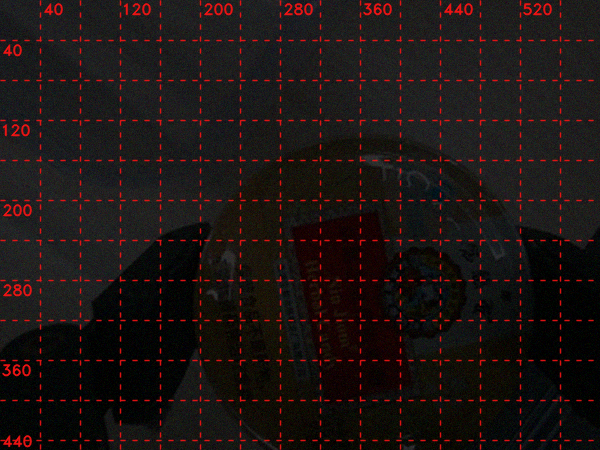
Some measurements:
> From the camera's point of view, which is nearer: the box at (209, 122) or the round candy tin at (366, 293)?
Closer: the round candy tin
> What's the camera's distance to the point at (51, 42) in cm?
It's roughly 22.8 cm from the lens.
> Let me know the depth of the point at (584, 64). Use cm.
Roughly 25.4 cm from the viewpoint.
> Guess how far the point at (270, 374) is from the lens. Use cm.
Approximately 7.0 cm.
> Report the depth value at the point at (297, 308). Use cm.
Estimated at 7.1 cm.
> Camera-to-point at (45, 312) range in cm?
22.9 cm, roughly.
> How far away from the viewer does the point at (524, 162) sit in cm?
About 25.0 cm.
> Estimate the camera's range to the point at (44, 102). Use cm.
Estimated at 22.8 cm.
